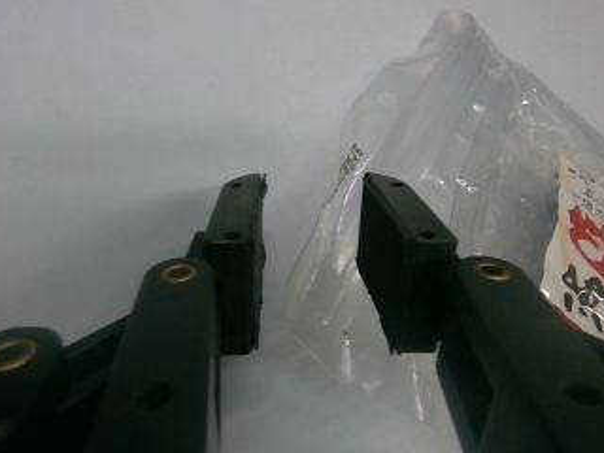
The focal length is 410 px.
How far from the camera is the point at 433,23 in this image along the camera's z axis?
203 mm

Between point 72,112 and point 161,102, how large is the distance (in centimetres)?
2.4

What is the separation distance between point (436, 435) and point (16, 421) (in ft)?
0.339

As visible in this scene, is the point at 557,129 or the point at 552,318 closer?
the point at 552,318

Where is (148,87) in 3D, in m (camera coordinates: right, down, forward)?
(-0.044, -0.040, 0.116)

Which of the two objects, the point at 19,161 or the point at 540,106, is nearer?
the point at 19,161

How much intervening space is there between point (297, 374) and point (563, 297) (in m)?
0.090

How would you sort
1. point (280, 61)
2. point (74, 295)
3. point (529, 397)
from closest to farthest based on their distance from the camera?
point (529, 397)
point (74, 295)
point (280, 61)

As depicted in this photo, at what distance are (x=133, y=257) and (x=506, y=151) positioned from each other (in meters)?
0.166

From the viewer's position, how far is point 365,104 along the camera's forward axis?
0.510 feet

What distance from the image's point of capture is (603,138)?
23.8 centimetres

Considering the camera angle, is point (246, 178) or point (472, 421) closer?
point (472, 421)

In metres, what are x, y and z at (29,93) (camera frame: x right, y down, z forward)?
(-0.069, -0.033, 0.100)

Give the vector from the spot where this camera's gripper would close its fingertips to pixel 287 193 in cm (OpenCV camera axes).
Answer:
(-0.5, -0.5, 1.5)

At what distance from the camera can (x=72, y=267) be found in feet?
0.291

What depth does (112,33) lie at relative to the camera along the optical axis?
0.118 meters

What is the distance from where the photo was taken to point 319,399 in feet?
0.336

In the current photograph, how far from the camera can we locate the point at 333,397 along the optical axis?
0.104m

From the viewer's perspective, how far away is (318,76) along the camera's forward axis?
0.492 ft

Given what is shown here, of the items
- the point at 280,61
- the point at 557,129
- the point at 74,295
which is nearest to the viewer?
the point at 74,295

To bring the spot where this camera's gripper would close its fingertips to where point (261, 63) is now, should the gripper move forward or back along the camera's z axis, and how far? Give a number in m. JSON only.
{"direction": "forward", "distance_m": 0.032}

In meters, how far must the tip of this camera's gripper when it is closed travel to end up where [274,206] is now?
0.014

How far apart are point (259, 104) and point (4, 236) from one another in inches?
3.17

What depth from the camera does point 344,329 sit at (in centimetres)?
11.3

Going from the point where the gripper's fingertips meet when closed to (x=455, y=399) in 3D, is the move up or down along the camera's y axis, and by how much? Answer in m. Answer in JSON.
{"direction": "down", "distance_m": 0.035}

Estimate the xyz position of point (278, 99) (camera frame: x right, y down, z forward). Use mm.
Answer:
(-8, -43, 137)
